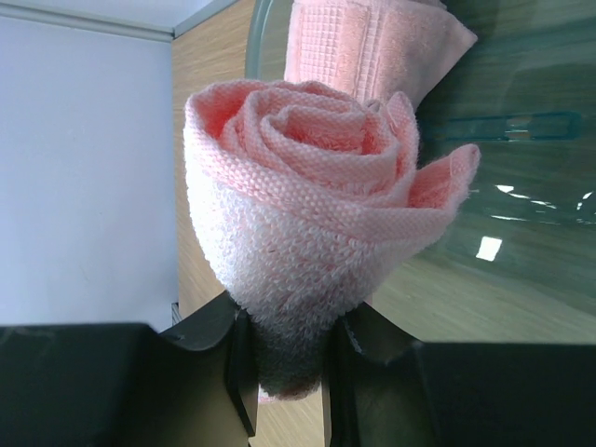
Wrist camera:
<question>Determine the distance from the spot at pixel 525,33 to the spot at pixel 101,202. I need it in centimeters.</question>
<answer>They're about 93.9 cm apart.</answer>
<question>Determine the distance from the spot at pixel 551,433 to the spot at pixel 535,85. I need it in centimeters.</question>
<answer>They're about 21.0 cm apart.</answer>
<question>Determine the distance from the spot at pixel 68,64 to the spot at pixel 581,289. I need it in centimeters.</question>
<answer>They're about 96.4 cm apart.</answer>
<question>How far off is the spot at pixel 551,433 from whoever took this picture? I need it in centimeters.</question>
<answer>Looks like 2.9 cm.</answer>
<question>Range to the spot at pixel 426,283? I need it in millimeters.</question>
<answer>The spot at pixel 426,283 sits about 265 mm away.</answer>
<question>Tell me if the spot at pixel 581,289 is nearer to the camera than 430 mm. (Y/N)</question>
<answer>Y.</answer>
